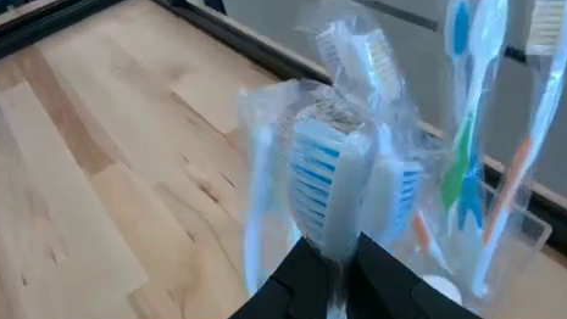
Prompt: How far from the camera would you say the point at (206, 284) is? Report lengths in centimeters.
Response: Somewhere near 29.4cm.

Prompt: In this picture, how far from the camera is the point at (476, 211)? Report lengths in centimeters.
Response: Approximately 21.1cm.

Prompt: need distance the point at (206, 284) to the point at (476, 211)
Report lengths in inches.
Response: approx 7.6in

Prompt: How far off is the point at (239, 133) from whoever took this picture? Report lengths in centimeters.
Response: It's 40.4cm away.

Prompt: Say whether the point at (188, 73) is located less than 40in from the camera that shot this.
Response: Yes.

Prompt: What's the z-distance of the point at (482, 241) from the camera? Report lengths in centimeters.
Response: I'd estimate 20.5cm.

